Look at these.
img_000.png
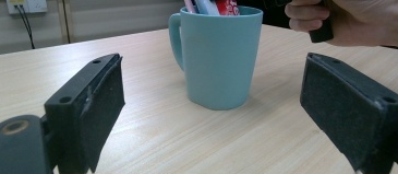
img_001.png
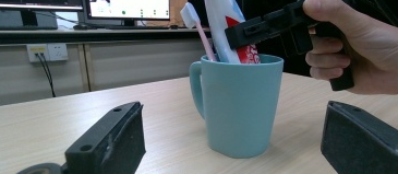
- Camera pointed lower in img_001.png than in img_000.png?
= no
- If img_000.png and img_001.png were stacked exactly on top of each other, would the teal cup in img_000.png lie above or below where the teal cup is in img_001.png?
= above
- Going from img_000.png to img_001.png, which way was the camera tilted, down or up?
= up
